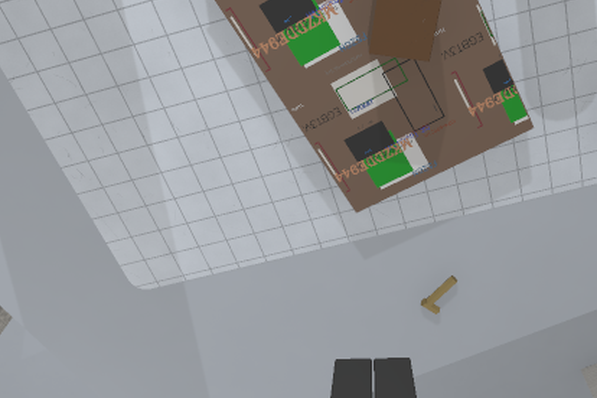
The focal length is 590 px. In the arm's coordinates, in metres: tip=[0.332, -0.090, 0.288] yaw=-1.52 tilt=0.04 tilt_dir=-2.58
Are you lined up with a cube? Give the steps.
Cube: at (403, 20)
Spot straight below the gripper: (357, 41)
Gap right in the picture: about 0.027 m
Gap up in the picture: about 0.021 m
Picture right, in the arm's axes = (cos(yaw), sin(yaw)) = (cos(-1.52), sin(-1.52)) = (0.051, -0.999)
Picture up, in the arm's axes = (-sin(yaw), cos(yaw)) = (0.999, 0.051)
Move = gap right * picture right + gap up * picture up = 0.027 * (0.051, -0.999) + 0.021 * (0.999, 0.051) = (0.022, -0.026) m
Target = tip + move = (0.332, -0.090) + (0.022, -0.026) = (0.354, -0.116) m
Length of the move = sqrt(0.022^2 + (-0.026)^2) = 0.034 m
Lined up (within 0.02 m)? 0.034 >= 0.02, so no
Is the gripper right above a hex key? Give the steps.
Hex key: at (439, 294)
Spot straight below the gripper: (357, 41)
Gap right in the picture: about 0.065 m
Gap up in the picture: about -0.230 m
Picture right, in the arm's axes = (cos(yaw), sin(yaw)) = (cos(-1.52), sin(-1.52)) = (0.051, -0.999)
Picture up, in the arm's axes = (-sin(yaw), cos(yaw)) = (0.999, 0.051)
Move = gap right * picture right + gap up * picture up = 0.065 * (0.051, -0.999) + (-0.230) * (0.999, 0.051) = (-0.226, -0.077) m
Target = tip + move = (0.332, -0.090) + (-0.226, -0.077) = (0.106, -0.167) m
Length of the move = sqrt((-0.226)^2 + (-0.077)^2) = 0.239 m
Lined up (within 0.02 m)? 0.239 >= 0.02, so no
